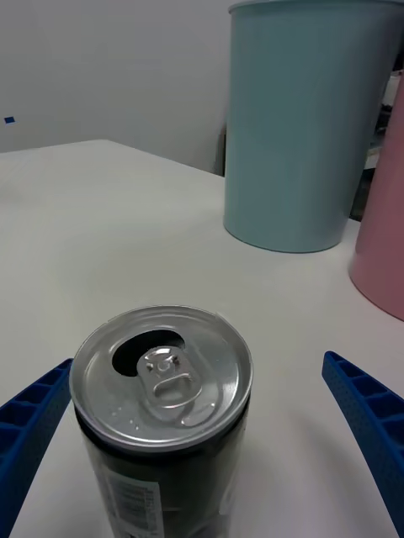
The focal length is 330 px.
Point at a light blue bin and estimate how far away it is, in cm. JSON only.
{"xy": [306, 118], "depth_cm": 28.9}
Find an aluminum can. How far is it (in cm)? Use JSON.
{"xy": [162, 408], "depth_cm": 8.5}
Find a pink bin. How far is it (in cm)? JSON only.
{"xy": [384, 218], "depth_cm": 26.2}
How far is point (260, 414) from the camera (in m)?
0.20
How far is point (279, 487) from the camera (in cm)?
16.2
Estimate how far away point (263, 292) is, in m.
0.30
